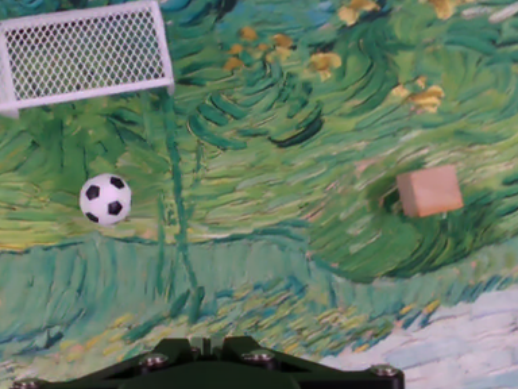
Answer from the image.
1. Quick one: is the toy soccer ball under 0.9 inches wide? Reply YES or NO.
NO
